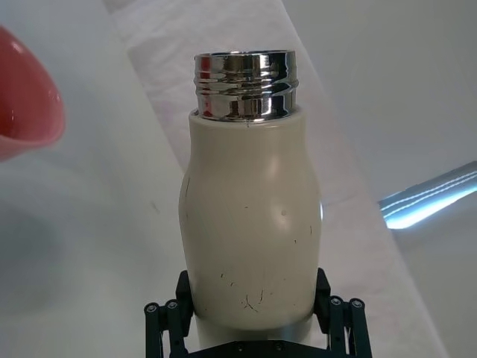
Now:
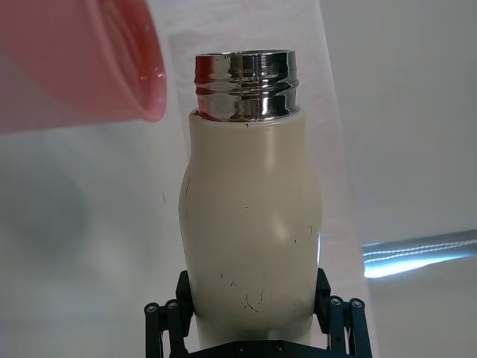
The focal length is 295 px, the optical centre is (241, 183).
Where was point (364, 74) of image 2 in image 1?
[333, 25]
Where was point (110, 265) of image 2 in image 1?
[95, 286]
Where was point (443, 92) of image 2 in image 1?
[423, 17]
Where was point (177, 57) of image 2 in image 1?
[141, 69]
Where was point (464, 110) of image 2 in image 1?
[452, 28]
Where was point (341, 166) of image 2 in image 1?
[331, 127]
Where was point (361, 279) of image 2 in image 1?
[383, 233]
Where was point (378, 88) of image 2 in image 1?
[352, 35]
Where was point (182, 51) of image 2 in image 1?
[145, 61]
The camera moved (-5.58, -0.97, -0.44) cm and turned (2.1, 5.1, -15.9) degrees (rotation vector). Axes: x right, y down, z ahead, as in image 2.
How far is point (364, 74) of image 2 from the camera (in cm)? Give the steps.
Same point in image 1: (333, 25)
Lens distortion: small
With the camera's turn undone = (333, 25) rotated by (-2.1, -5.1, 15.9) degrees = (340, 69)
Disparity in x = 340 − 364 = -24 px
Pixels from centre = 340 − 241 = 99 px
Depth = (focal length × move right − pixels from centre × move ahead) / disparity = (295 × (-5.58) − 99 × (-0.44)) / (-24) = (-1646.1 − (-43.56)) / (-24) = -1602.54 / (-24) = 66.8 cm
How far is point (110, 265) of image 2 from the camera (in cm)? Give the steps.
Same point in image 1: (95, 286)
Lens distortion: small
With the camera's turn undone = (95, 286) rotated by (-2.1, -5.1, 15.9) degrees = (33, 253)
Disparity in x = 33 − 110 = -77 px
Pixels from centre = 33 − 241 = -208 px
Depth = (focal length × move right − pixels from centre × move ahead) / disparity = (295 × (-5.58) − (-208) × (-0.44)) / (-77) = (-1646.1 − 91.52) / (-77) = -1737.62 / (-77) = 22.6 cm
